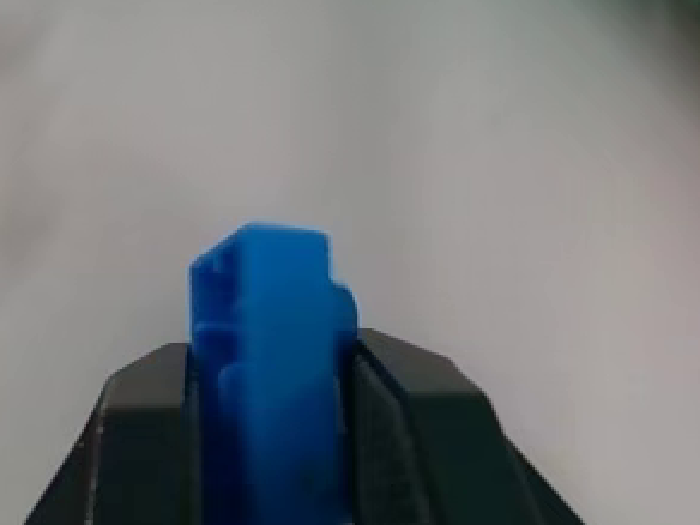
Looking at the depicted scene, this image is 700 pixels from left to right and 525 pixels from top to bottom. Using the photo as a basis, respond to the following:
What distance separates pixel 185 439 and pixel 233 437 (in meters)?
0.01

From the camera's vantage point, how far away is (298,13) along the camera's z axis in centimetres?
12.9

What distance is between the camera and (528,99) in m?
0.13

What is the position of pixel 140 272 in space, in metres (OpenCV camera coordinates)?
(-0.025, 0.001, 0.111)

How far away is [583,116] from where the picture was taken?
0.414ft

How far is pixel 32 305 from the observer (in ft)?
0.35

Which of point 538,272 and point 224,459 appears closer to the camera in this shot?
point 224,459

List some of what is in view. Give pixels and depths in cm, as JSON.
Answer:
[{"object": "small blue block", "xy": [264, 379], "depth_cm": 8.8}]

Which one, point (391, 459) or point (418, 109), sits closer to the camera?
point (391, 459)

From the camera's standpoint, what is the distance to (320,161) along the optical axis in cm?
12.0

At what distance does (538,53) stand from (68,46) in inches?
2.45

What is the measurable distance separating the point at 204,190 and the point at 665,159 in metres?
0.06

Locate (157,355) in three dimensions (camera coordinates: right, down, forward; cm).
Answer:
(-1.9, 0.9, 9.1)

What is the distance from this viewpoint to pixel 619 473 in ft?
0.35

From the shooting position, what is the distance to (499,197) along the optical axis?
119mm

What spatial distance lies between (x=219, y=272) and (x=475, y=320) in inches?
1.25

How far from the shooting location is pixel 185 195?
0.380ft
